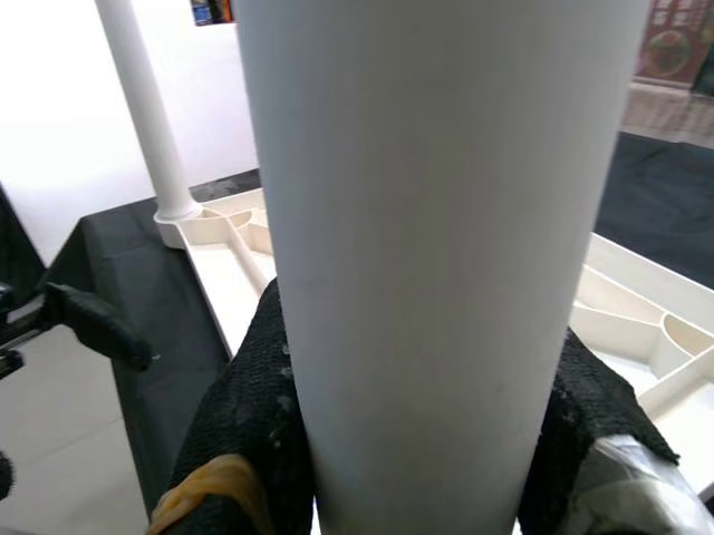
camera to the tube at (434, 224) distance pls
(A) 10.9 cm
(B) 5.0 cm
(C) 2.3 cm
(B) 5.0 cm
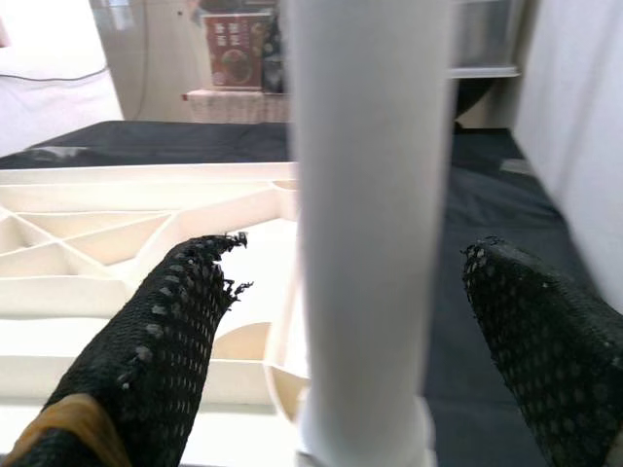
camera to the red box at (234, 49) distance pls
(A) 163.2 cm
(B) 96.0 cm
(B) 96.0 cm
